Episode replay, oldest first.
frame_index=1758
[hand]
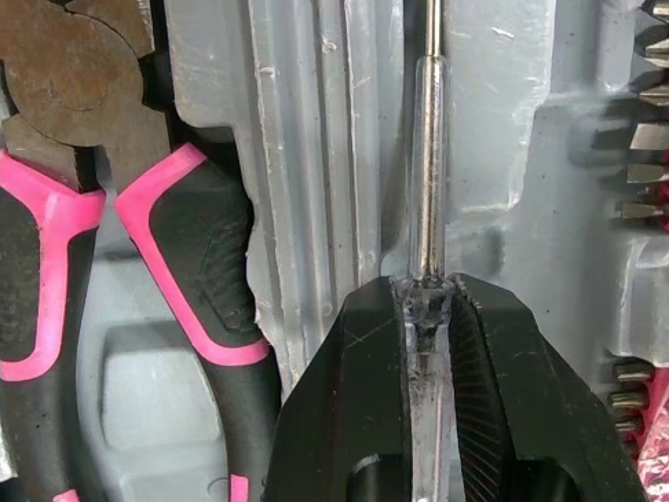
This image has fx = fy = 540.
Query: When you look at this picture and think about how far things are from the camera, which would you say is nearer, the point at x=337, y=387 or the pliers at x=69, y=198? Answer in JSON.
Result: {"estimate": "point at x=337, y=387"}
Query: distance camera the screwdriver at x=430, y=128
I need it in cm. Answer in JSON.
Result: {"estimate_cm": 9.6}
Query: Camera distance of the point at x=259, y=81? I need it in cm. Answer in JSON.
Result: {"estimate_cm": 9.0}
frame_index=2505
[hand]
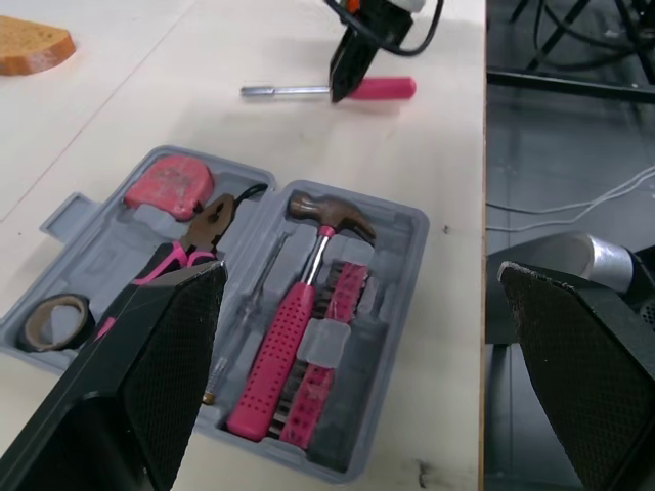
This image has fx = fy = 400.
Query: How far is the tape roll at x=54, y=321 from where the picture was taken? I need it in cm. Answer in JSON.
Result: {"estimate_cm": 26.5}
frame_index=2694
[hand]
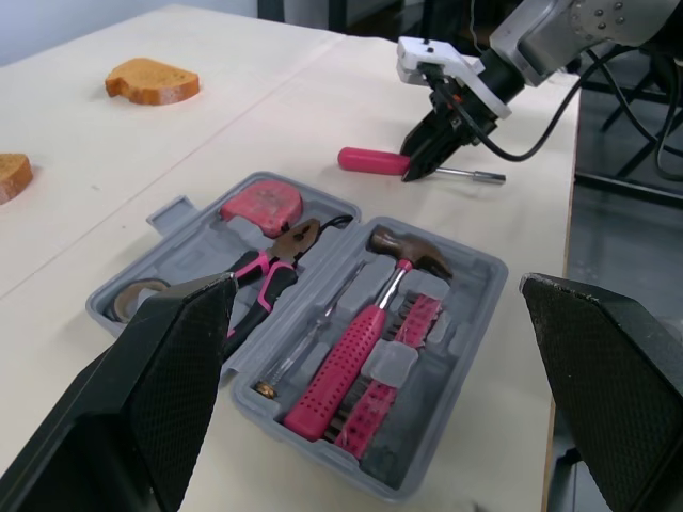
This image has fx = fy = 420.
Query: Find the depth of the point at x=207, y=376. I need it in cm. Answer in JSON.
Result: {"estimate_cm": 8.1}
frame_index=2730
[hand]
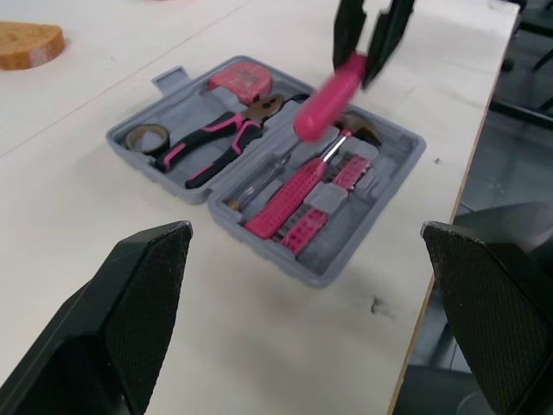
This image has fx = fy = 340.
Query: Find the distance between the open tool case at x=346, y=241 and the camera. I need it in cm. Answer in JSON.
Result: {"estimate_cm": 27.3}
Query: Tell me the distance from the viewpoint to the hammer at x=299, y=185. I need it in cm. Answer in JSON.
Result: {"estimate_cm": 29.2}
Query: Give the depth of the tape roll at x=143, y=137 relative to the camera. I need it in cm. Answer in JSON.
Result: {"estimate_cm": 32.6}
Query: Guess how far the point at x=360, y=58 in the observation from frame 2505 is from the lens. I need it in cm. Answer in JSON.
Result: {"estimate_cm": 37.4}
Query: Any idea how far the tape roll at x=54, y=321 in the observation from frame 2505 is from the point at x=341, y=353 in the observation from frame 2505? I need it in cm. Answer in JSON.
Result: {"estimate_cm": 19.2}
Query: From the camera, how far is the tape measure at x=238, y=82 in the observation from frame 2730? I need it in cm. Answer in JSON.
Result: {"estimate_cm": 37.3}
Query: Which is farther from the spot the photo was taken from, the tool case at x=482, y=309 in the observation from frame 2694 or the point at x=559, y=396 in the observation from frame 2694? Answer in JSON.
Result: {"estimate": "tool case at x=482, y=309 in the observation from frame 2694"}
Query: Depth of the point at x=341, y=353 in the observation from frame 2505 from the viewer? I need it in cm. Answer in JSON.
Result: {"estimate_cm": 24.9}
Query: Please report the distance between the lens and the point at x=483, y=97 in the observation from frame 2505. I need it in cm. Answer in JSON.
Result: {"estimate_cm": 43.2}
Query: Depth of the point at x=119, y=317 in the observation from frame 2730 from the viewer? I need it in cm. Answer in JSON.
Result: {"estimate_cm": 6.0}
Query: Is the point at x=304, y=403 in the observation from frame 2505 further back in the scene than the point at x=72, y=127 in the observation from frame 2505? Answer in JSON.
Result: {"estimate": false}
